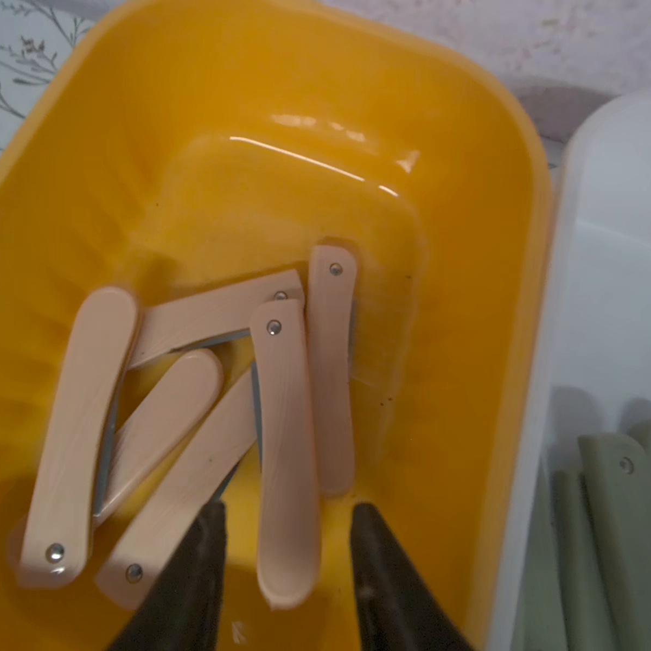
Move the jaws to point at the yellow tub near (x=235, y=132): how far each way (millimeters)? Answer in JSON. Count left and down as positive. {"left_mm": 28, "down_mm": -84}
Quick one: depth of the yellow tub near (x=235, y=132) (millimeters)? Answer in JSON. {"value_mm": 188}
